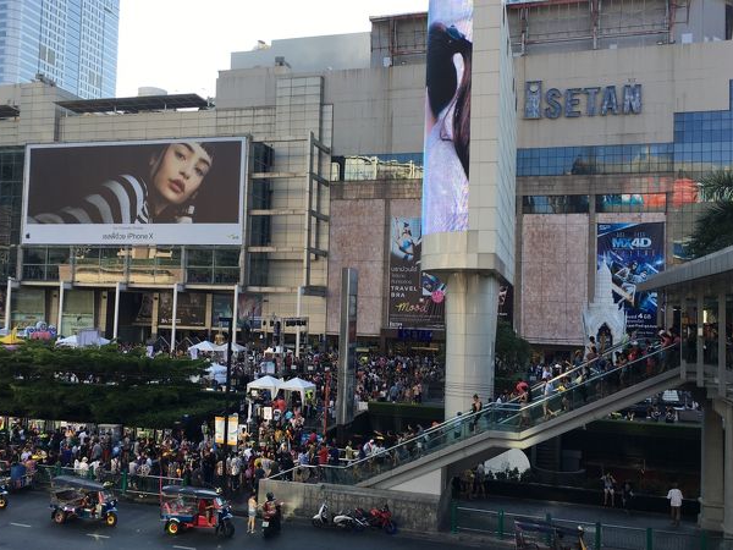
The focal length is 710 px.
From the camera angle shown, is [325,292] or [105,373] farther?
[325,292]

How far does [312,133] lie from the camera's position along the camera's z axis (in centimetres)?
6451

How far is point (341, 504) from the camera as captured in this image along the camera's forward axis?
2202cm

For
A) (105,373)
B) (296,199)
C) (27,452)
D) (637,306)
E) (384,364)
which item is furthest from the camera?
(296,199)

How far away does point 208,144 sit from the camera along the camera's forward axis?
63.8m

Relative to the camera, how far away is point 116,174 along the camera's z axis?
6526 cm

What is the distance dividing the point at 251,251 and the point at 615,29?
38.4 meters

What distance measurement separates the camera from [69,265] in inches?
2639

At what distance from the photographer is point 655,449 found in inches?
1244

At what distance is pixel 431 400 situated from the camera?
130 ft

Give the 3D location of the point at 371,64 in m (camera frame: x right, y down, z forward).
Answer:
(0.55, -21.15, 71.26)

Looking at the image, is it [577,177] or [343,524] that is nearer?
[343,524]

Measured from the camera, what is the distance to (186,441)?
91.1 feet

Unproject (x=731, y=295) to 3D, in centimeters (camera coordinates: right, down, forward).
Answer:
(978, 54, 1913)

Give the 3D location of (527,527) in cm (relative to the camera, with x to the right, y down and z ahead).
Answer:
(423, 665, 1875)

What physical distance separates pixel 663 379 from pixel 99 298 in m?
60.5

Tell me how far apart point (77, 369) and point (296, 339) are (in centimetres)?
3252

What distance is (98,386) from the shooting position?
3110cm

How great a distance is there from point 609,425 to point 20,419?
1061 inches

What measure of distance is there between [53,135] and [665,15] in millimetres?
60298

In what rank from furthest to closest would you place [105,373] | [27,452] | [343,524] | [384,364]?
1. [384,364]
2. [105,373]
3. [27,452]
4. [343,524]

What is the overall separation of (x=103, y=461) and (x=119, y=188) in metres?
43.0

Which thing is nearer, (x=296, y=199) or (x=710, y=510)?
(x=710, y=510)
